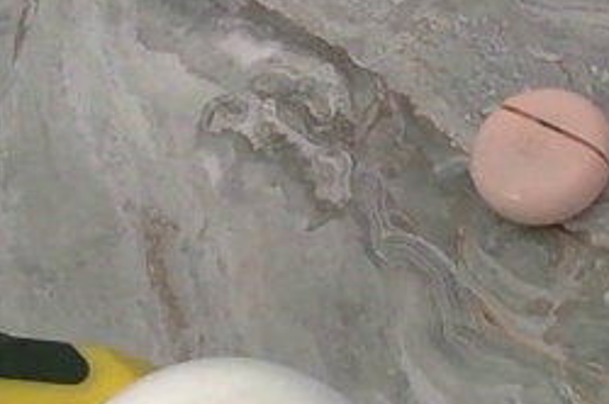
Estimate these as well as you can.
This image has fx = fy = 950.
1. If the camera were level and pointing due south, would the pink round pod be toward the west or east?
West.
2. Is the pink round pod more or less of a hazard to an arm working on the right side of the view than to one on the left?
More.
